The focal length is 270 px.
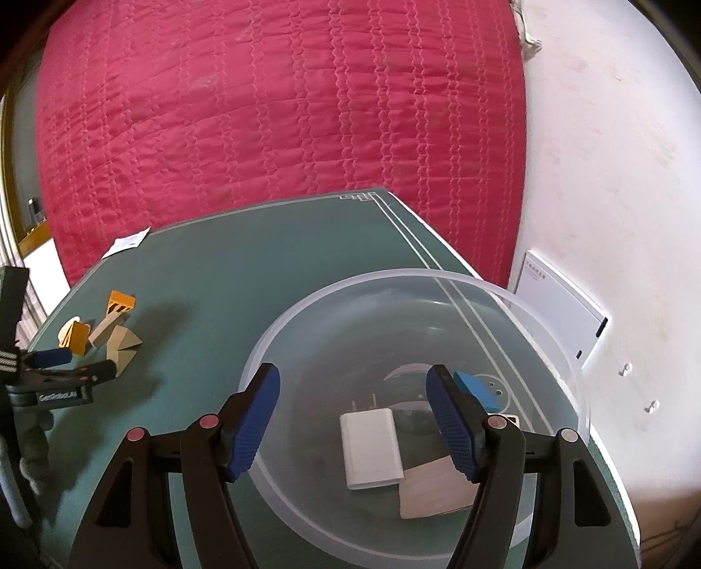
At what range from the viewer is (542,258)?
0.725 metres

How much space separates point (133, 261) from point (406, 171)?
0.697m

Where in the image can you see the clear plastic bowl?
[307, 324]

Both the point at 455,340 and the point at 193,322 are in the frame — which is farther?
the point at 193,322

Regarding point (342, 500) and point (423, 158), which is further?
point (423, 158)

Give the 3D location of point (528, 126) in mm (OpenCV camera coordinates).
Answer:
(577, -553, 606)

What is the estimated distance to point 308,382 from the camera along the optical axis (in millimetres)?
188

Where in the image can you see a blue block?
(476,390)

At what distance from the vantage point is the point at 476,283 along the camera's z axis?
221 mm

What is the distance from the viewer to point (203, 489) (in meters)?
0.044

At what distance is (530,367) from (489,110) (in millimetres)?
754

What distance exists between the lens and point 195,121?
49.1cm

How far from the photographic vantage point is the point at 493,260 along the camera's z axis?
84.6 cm

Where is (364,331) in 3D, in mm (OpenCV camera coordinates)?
(11, 30, 225)

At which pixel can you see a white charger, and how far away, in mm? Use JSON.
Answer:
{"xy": [370, 449], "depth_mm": 123}

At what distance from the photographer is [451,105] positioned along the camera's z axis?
55.8 centimetres

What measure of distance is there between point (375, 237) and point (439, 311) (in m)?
0.188

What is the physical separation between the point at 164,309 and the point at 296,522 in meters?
0.298

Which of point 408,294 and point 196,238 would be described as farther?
point 196,238

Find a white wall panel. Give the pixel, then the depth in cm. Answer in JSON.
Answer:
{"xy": [561, 307], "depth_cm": 64.7}

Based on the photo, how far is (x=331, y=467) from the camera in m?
0.134
